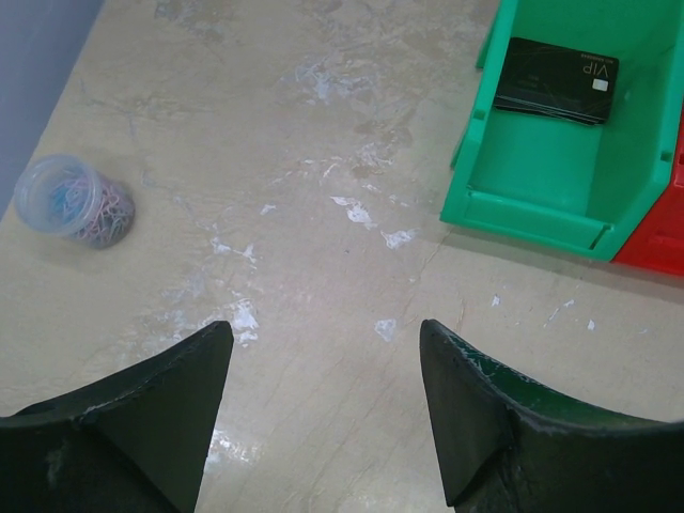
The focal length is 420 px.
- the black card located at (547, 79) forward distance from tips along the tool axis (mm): 242
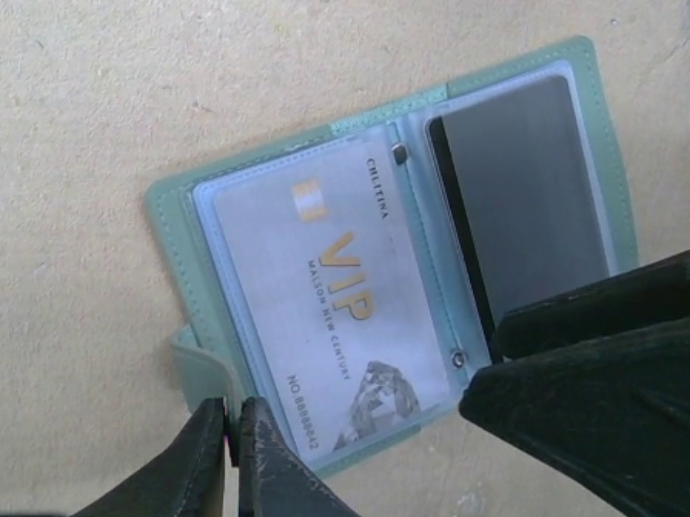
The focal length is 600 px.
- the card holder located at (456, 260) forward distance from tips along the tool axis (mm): 62
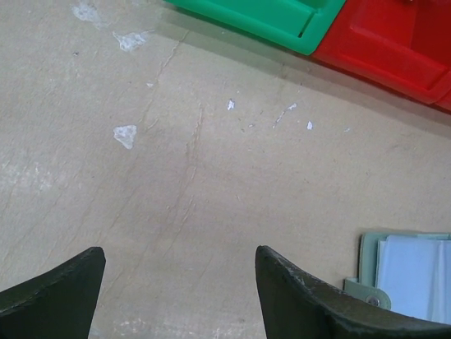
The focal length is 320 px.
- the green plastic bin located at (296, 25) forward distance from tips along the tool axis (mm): 160
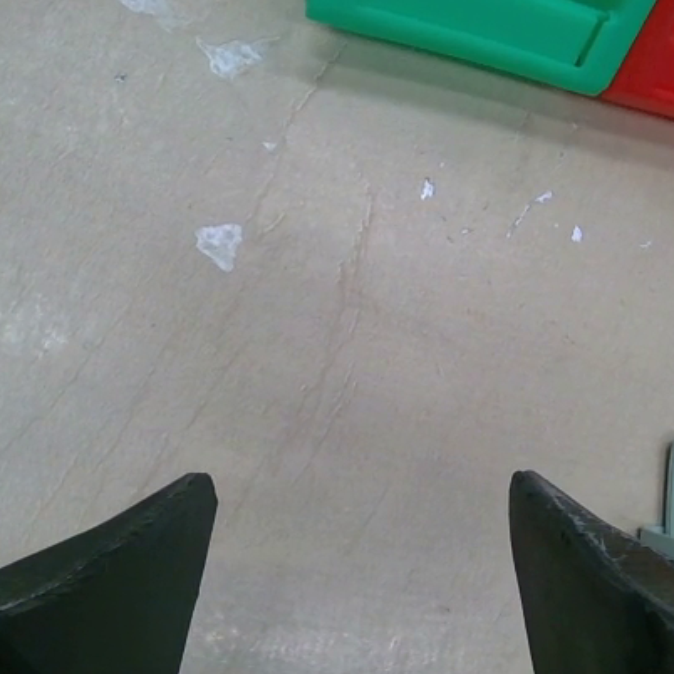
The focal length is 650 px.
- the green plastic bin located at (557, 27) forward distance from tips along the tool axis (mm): 171
